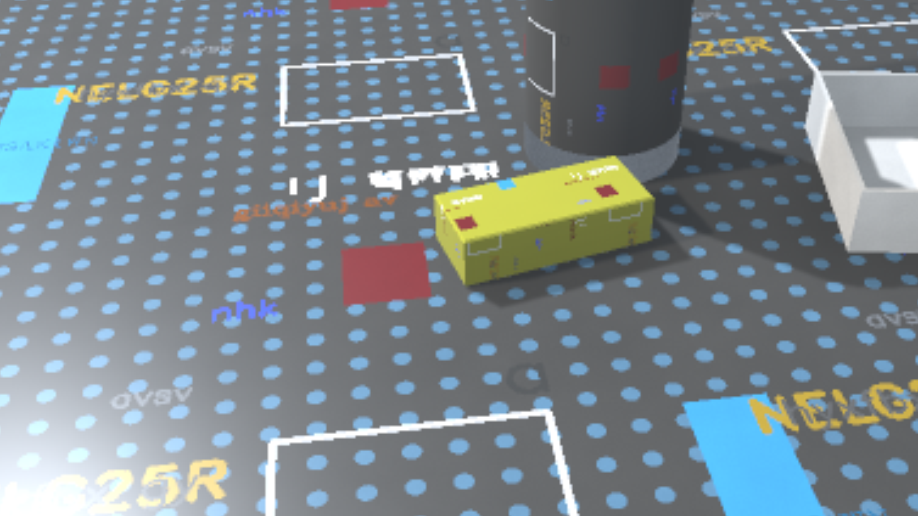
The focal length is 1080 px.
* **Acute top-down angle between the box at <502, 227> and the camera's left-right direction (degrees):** 19
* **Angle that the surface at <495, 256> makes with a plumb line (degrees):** 0
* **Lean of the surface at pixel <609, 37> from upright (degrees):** 0
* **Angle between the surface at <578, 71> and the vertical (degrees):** 0
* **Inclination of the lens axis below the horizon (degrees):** 36
